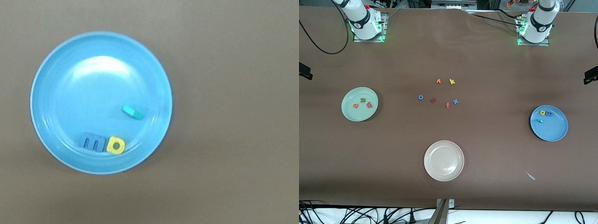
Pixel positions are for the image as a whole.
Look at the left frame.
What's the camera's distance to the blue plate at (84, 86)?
Approx. 53.9 centimetres
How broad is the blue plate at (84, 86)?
Approx. 19.7 centimetres
